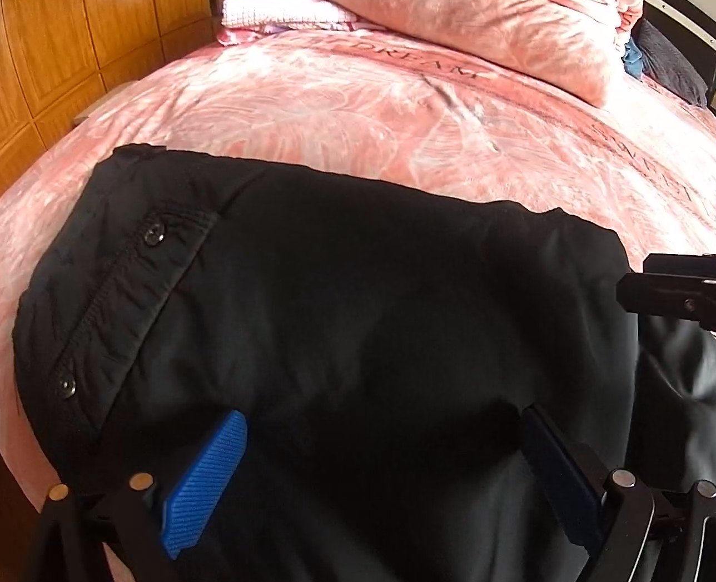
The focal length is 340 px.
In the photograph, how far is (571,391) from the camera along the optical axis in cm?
11.4

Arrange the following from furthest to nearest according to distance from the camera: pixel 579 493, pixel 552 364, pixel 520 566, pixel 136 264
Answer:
1. pixel 136 264
2. pixel 552 364
3. pixel 520 566
4. pixel 579 493

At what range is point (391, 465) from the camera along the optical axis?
10.6 centimetres

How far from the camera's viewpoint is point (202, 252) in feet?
0.495

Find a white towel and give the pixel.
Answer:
(282,12)

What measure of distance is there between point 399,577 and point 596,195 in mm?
336

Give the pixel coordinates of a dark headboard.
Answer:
[689,37]

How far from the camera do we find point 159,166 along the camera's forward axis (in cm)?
18.7

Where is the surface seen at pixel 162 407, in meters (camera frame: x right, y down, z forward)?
(-0.079, 0.045, 0.113)

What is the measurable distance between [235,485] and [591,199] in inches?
13.33

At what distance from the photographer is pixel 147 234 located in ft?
0.515

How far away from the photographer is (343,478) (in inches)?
4.12

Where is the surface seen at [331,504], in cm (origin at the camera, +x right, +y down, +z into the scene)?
(-1.0, 7.3, 10.0)

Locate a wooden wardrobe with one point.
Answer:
(66, 26)

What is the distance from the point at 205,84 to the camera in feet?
1.252

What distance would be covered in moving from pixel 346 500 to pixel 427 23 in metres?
0.704

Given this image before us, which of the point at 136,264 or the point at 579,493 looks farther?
the point at 136,264

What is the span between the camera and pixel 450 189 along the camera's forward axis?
0.805ft

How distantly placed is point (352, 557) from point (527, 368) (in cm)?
9.8

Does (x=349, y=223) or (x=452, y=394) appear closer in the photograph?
(x=452, y=394)

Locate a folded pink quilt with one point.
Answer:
[482, 4]
